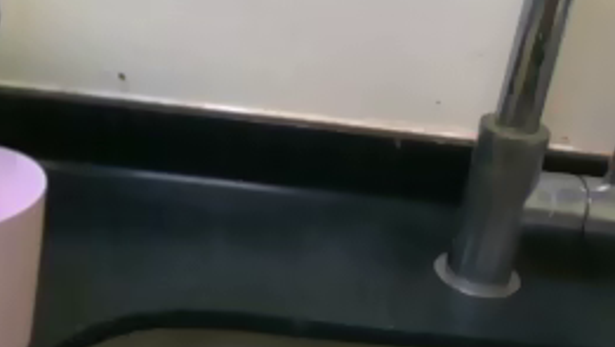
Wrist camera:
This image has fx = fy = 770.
Could you estimate how far point (606, 206) is from the camera?

The camera is separated from point (606, 206) by 14.8 in.

At what distance from the camera does point (335, 336) appear?

The scene depth at point (335, 336) is 13.8 in.

Depth reading at point (86, 86)?

Along the camera's viewing axis, point (86, 86) is 17.9 in out.

Quick one: point (130, 50) nearer the lens than point (208, 282)?

no

How much distance separates the camera from point (463, 140)?

The distance between the lens and point (463, 140) is 17.7 in.

